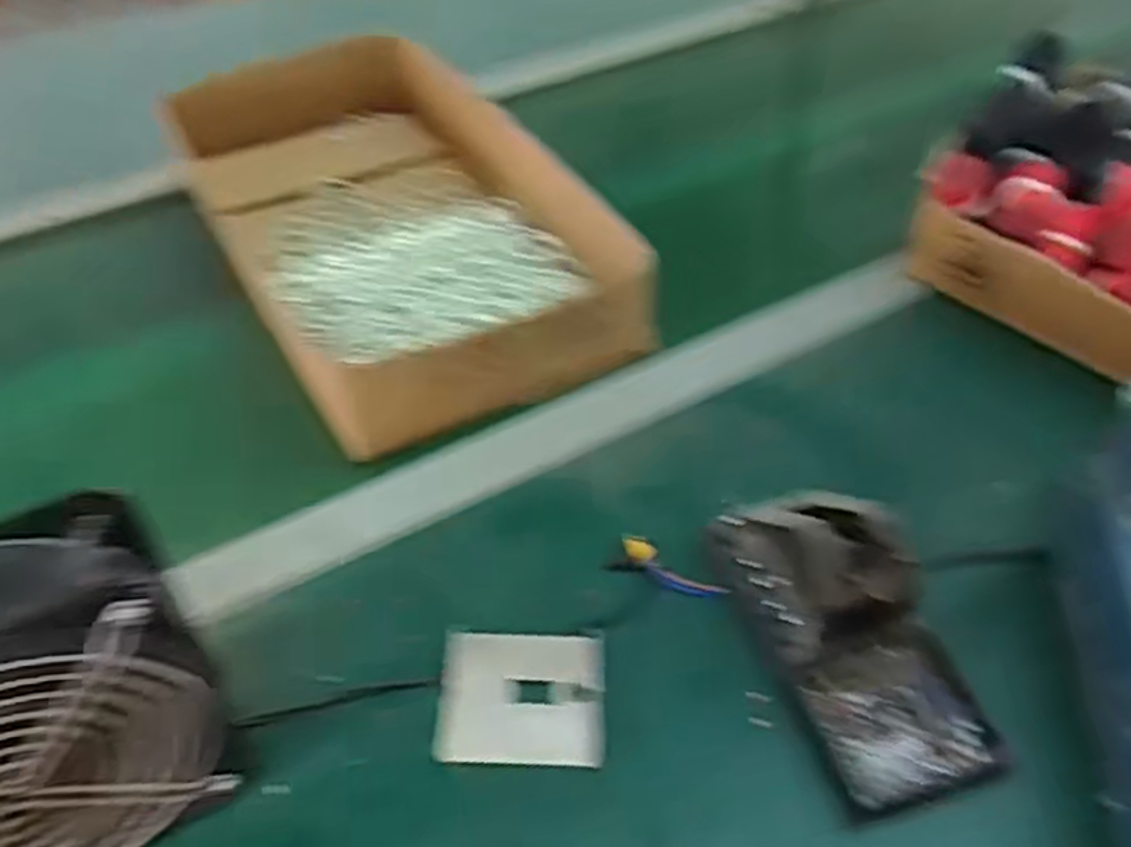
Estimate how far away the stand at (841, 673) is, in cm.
43.4
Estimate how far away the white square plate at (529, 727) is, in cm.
44.1
